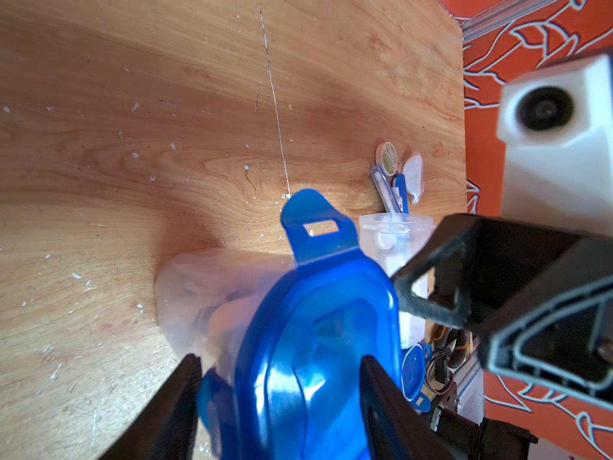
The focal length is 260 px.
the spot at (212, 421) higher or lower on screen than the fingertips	lower
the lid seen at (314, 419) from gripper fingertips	0.9 inches
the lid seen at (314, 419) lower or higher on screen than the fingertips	lower
